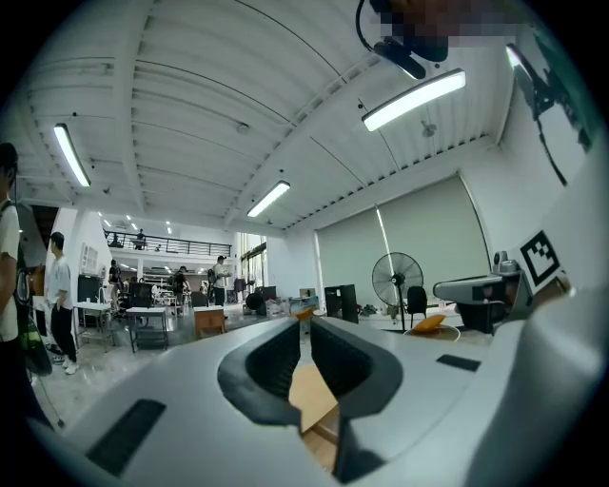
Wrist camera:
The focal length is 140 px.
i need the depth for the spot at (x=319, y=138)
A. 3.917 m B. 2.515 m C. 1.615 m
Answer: C
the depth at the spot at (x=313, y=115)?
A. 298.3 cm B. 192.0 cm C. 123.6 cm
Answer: C
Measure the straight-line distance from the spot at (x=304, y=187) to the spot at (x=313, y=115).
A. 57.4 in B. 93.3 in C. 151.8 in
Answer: A
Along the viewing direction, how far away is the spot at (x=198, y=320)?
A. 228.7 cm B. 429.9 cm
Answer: A
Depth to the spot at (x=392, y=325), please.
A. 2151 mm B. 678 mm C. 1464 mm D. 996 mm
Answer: A
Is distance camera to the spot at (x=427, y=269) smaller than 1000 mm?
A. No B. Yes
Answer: A
